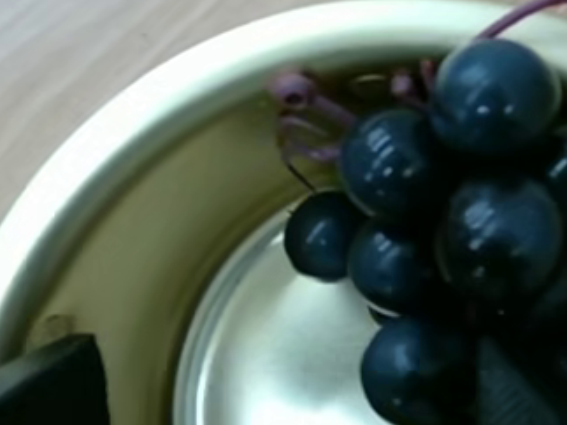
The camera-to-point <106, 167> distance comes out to 126 mm.
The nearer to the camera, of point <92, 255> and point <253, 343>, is point <92, 255>.
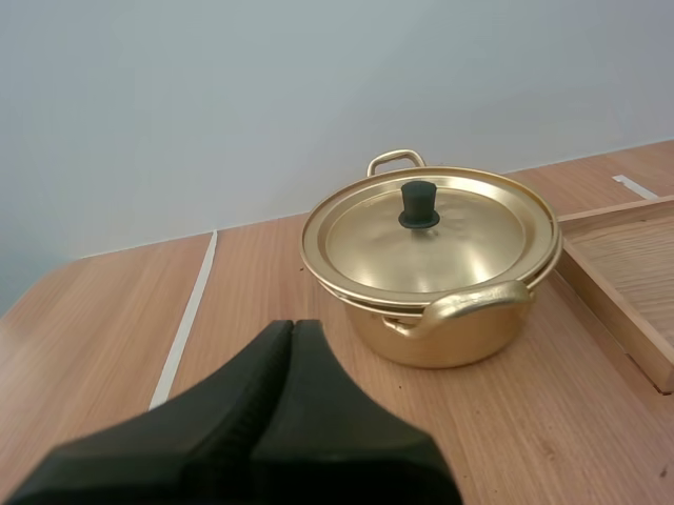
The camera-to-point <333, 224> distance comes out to 313 mm.
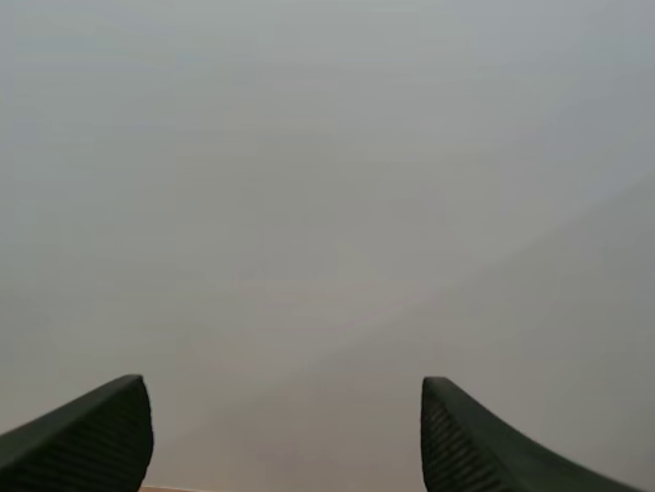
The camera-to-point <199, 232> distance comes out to 409 mm.
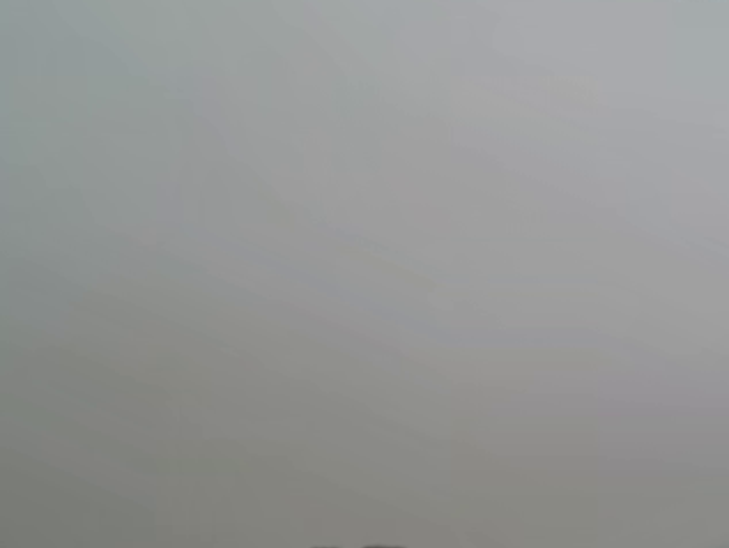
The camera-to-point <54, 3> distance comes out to 473 mm.
